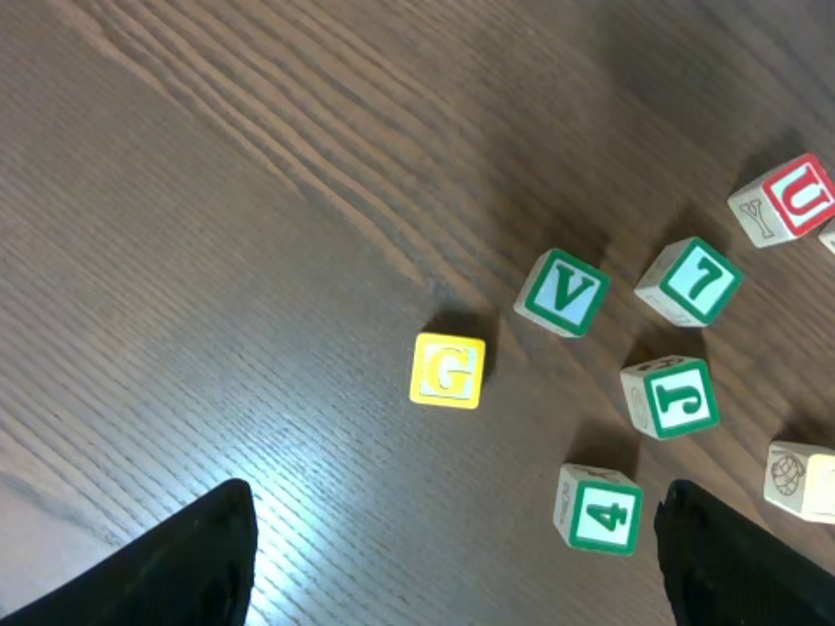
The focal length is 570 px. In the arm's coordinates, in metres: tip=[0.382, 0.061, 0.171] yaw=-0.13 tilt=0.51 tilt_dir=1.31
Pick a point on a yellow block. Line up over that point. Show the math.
Yellow block: at (446, 376)
Going straight down, the gripper lands at: (424, 409)
Gap right in the picture ≈ 0.009 m
Gap up in the picture ≈ 0.014 m
Picture right, in the arm's axes = (cos(yaw), sin(yaw)) = (cos(-0.13), sin(-0.13)) = (0.992, -0.130)
Picture up, in the arm's axes = (-sin(yaw), cos(yaw)) = (0.130, 0.992)
Move = gap right × picture right + gap up × picture up = 0.009 × (0.992, -0.130) + 0.014 × (0.130, 0.992) = (0.011, 0.013) m
Target = tip + move = (0.382, 0.061) + (0.011, 0.013) = (0.393, 0.074) m
Length of the move = √(0.011² + 0.013²) = 0.017 m
Lined up before the move (within 0.02 m)? 0.017 < 0.02, so yes
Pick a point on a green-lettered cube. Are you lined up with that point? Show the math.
Green-lettered cube: at (597, 506)
Going straight down, the gripper lands at: (424, 409)
Gap right in the picture ≈ 0.077 m
Gap up in the picture ≈ -0.041 m
Picture right, in the arm's axes = (cos(yaw), sin(yaw)) = (cos(-0.13), sin(-0.13)) = (0.992, -0.130)
Picture up, in the arm's axes = (-sin(yaw), cos(yaw)) = (0.130, 0.992)
Move = gap right × picture right + gap up × picture up = 0.077 × (0.992, -0.130) + (-0.041) × (0.130, 0.992) = (0.071, -0.051) m
Target = tip + move = (0.382, 0.061) + (0.071, -0.051) = (0.453, 0.010) m
Length of the move = √(0.071² + (-0.051)²) = 0.087 m
Lined up (within 0.02 m)? 0.087 ≥ 0.02, so no
